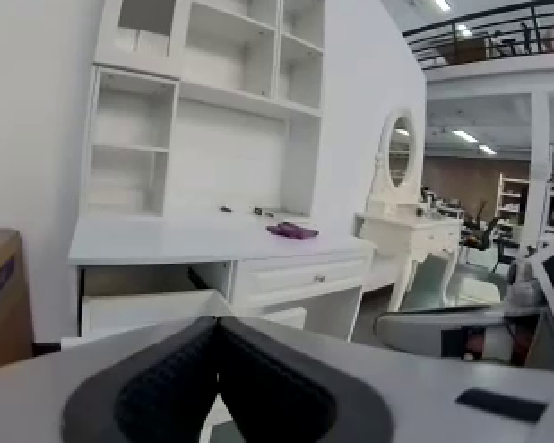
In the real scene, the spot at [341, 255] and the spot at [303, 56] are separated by 0.96 metres, point to point.
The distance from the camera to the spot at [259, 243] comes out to 0.81 metres.
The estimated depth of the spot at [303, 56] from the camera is 1.21 metres.
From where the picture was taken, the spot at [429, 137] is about 5.92 metres away.
